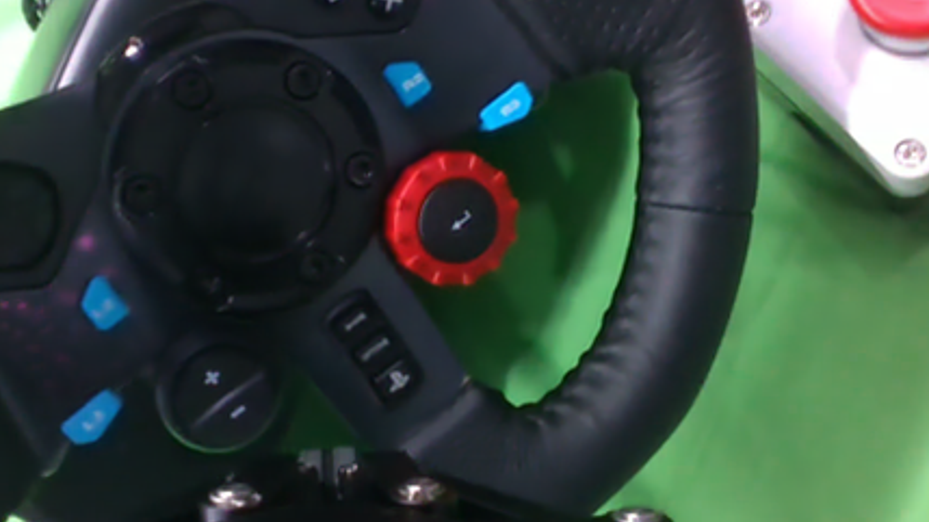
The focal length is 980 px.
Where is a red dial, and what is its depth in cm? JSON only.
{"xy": [451, 204], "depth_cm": 25.8}
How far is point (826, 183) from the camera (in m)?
0.335
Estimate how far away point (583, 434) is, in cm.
26.6
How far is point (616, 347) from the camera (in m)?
0.269
